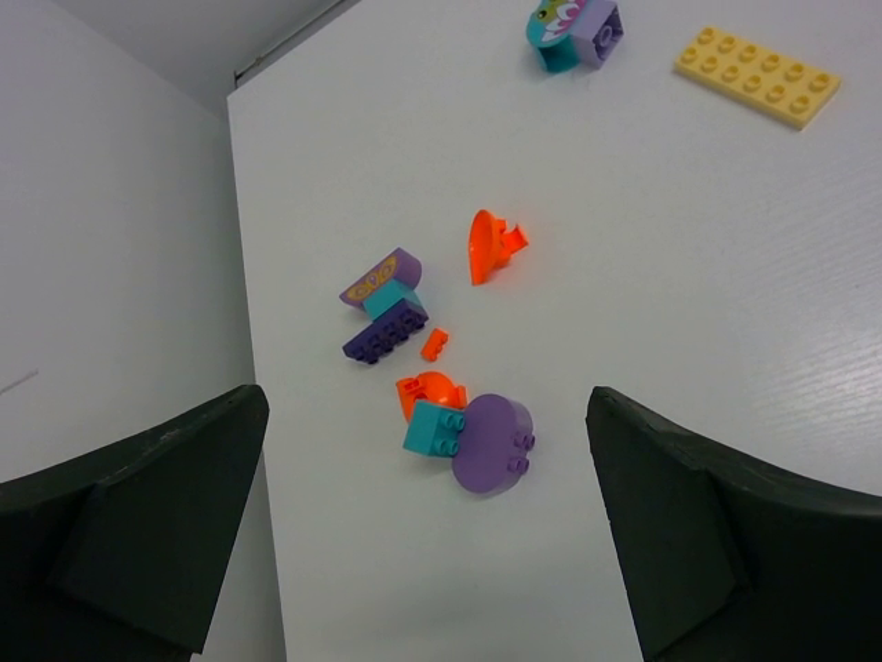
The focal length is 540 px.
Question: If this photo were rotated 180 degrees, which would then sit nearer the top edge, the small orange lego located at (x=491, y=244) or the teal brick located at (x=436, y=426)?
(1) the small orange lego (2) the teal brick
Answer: (2) the teal brick

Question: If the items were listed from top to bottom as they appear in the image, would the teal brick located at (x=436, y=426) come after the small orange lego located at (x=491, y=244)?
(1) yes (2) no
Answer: (1) yes

